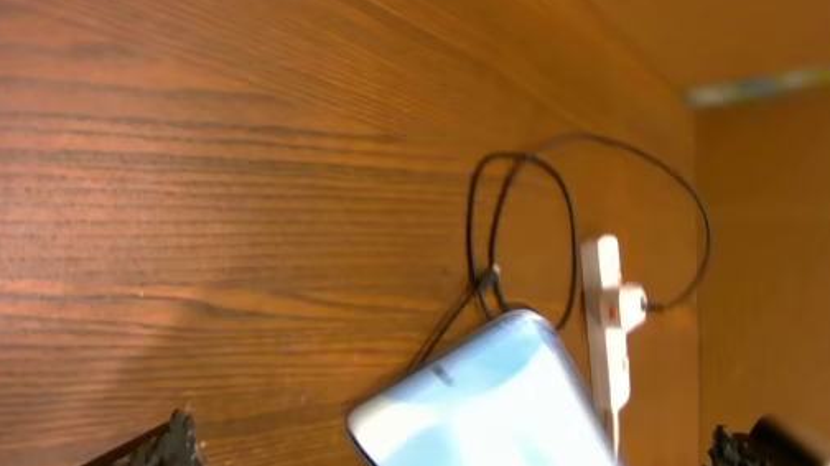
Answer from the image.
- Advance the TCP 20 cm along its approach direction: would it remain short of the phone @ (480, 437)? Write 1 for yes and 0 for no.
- 0
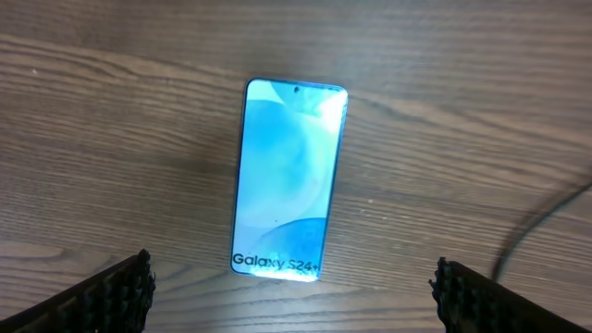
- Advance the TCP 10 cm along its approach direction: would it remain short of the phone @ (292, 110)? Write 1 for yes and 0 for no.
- 1
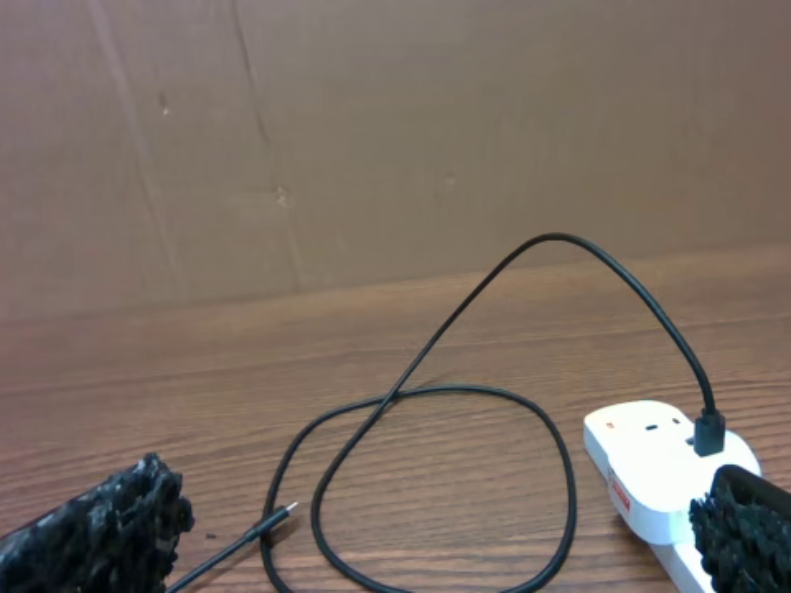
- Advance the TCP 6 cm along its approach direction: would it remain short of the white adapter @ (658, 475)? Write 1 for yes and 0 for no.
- 1
